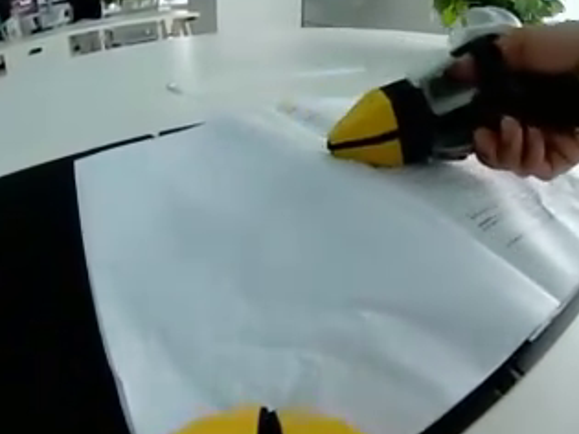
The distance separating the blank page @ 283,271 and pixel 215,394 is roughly 3 inches.
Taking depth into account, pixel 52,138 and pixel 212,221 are 10 inches apart.
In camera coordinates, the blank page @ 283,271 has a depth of 7 inches.
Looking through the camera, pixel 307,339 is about 6 inches away.
